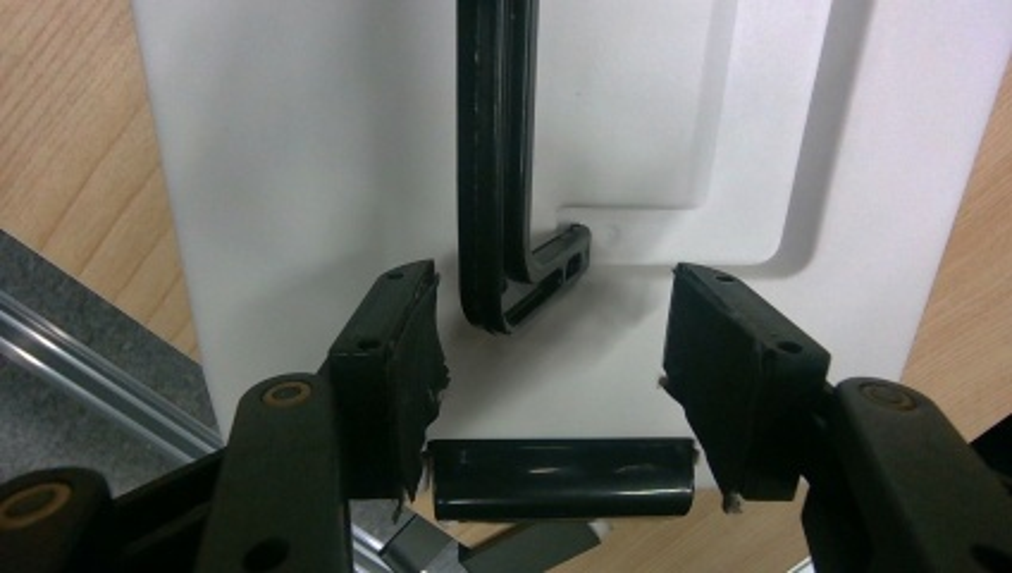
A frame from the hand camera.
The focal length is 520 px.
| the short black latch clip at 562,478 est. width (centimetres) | 2.1 |
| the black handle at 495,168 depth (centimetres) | 6.9 |
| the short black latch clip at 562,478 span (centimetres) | 6.8 |
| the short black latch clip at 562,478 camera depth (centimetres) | 13.5 |
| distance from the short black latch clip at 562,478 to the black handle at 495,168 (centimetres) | 9.5 |
